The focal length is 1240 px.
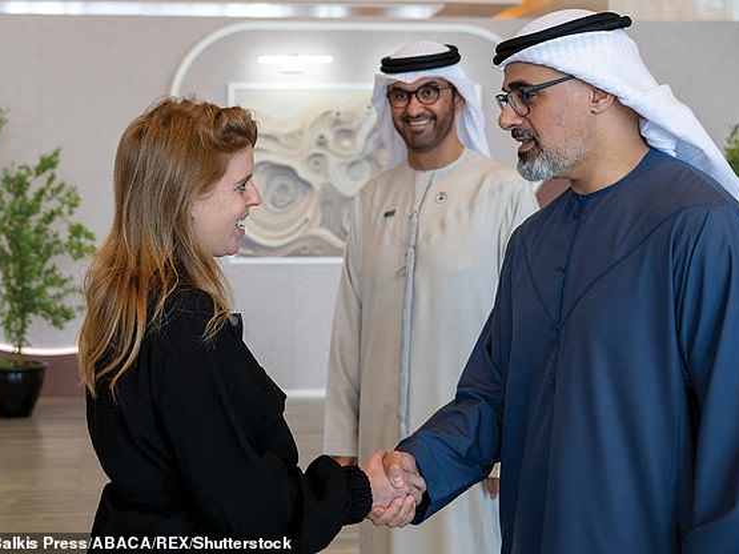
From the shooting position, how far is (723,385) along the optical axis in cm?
203

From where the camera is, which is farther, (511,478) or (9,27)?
(9,27)

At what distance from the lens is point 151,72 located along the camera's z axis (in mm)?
9176

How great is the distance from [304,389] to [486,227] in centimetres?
592

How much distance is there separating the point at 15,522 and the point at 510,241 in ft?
12.5

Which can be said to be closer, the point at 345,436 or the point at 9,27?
the point at 345,436

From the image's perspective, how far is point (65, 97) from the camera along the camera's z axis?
912 cm

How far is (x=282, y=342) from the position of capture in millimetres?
9325

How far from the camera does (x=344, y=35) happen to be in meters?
9.23

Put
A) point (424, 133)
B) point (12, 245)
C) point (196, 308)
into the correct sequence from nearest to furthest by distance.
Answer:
point (196, 308), point (424, 133), point (12, 245)

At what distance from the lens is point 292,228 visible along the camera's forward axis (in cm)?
921

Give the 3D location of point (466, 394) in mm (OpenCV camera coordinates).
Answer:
(207, 251, 2643)

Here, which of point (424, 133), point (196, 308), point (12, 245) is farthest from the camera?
point (12, 245)

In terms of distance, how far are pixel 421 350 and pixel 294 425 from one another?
4.75 m

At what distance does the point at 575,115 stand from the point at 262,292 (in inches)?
275

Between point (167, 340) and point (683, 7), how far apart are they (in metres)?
8.27

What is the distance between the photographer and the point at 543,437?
2.33 meters

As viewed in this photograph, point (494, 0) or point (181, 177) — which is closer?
point (181, 177)

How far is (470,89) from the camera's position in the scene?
3802 millimetres

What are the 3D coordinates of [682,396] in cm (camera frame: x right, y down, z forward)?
(54, 20, 213)

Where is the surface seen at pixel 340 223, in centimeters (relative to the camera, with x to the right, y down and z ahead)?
(-22, -40, 922)

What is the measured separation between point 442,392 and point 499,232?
0.49 m

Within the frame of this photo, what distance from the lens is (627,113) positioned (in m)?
2.39
